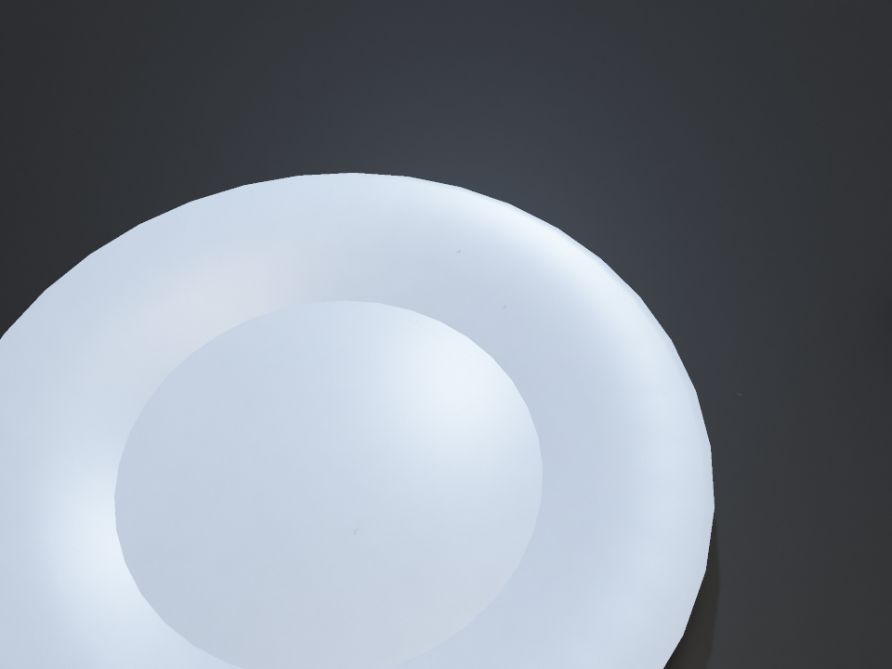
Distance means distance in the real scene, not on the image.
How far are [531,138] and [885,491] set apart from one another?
0.633 ft

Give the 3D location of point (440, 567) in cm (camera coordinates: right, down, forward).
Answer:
(-0.2, 6.9, 29.5)

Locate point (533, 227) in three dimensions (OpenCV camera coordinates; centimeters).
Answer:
(3.1, -3.8, 35.7)

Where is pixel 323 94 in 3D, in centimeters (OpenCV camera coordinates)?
(-5.3, -10.3, 43.0)

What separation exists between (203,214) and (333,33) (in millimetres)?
136

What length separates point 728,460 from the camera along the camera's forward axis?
0.32m

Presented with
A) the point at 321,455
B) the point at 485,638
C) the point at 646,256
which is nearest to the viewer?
the point at 485,638

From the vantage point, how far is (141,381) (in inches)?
13.12

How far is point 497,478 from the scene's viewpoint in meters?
0.31

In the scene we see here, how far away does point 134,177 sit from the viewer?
40.0 cm

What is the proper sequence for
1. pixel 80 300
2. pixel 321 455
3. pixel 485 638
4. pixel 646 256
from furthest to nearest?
pixel 646 256 → pixel 80 300 → pixel 321 455 → pixel 485 638

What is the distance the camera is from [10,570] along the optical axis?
0.28 meters

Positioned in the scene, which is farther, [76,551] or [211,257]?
[211,257]

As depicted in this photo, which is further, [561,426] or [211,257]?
[211,257]

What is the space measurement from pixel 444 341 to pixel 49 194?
17.4 cm

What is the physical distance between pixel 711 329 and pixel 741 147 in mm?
97

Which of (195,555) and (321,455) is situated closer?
(195,555)

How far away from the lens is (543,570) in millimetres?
291

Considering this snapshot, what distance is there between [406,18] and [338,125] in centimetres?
7.8

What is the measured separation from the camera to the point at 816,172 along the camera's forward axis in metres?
0.40

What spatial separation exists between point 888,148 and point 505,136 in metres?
0.16

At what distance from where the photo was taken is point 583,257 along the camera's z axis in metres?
0.35

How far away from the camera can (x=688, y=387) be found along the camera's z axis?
315 mm
